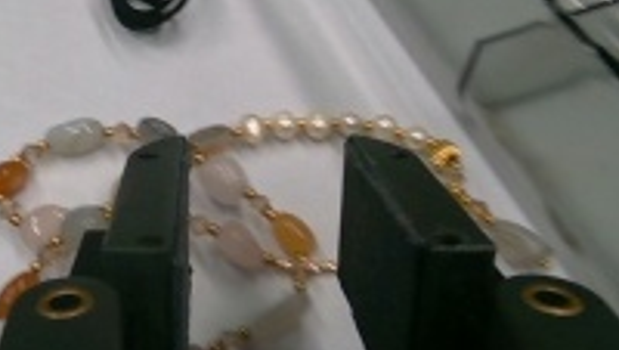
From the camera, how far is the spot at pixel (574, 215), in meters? 0.135
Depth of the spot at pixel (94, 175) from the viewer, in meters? 0.133
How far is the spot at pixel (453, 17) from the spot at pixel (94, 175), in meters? 0.077
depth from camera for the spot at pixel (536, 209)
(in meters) 0.136
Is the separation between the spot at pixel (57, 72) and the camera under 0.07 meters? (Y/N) N
